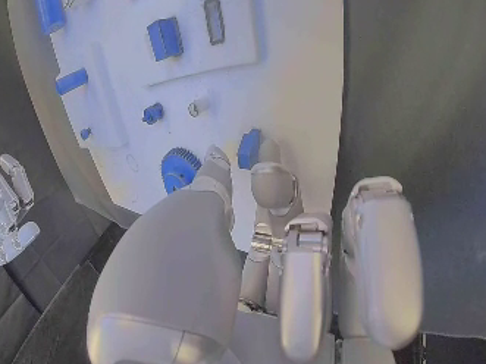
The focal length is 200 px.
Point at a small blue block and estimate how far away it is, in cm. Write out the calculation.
Pixel: (166, 40)
Edge pixels: (160, 19), (170, 56)
Apparent size = √((170 - 160)² + (56 - 19)²) = 38 px
Real size ≈ 2.2 cm
Depth = focal length · real size / apparent size = 200 · 2.2 / 38 = 11.6 cm
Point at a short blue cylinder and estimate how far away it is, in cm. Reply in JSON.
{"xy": [63, 84], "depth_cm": 16.7}
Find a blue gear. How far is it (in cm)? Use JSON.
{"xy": [178, 168], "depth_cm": 19.2}
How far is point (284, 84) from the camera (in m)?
0.12
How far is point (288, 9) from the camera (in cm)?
9.5
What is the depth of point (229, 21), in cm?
10.8
